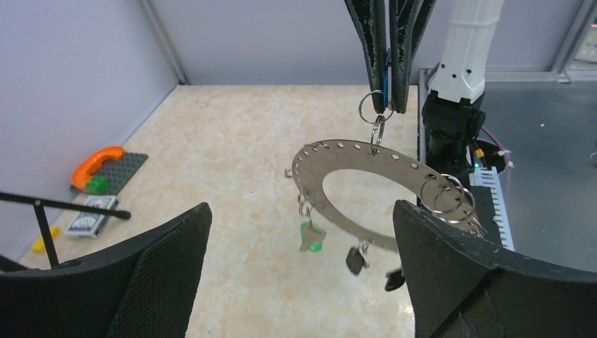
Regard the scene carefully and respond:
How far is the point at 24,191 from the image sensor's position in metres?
0.597

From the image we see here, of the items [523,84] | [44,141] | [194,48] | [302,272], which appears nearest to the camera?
[302,272]

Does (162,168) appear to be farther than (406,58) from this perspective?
Yes

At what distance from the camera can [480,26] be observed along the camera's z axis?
0.377 metres

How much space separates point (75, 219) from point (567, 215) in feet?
2.809

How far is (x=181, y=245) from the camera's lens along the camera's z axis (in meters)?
0.110

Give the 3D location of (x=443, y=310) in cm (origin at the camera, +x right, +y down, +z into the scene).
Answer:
(4.2, 4.2, 9.0)

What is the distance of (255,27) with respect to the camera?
803 millimetres

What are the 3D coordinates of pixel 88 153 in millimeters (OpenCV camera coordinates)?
(-509, -36, 712)

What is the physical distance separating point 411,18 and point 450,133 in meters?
0.405

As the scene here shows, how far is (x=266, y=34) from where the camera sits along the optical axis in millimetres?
809

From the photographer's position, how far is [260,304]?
44.0 centimetres

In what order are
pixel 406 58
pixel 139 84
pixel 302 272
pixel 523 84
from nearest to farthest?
1. pixel 406 58
2. pixel 302 272
3. pixel 523 84
4. pixel 139 84

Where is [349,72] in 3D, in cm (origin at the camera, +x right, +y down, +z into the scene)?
(12.6, -26.5, 83.1)

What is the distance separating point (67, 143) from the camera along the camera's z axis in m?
0.667

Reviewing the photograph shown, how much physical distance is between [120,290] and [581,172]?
663mm

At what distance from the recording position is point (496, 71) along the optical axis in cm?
72.0

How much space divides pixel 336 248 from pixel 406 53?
0.390 metres

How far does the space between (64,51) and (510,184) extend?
91.6 cm

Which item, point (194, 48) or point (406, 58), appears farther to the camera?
point (194, 48)

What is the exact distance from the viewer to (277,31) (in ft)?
2.609

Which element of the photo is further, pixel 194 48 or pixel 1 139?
pixel 194 48

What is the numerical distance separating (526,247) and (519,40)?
49.2cm
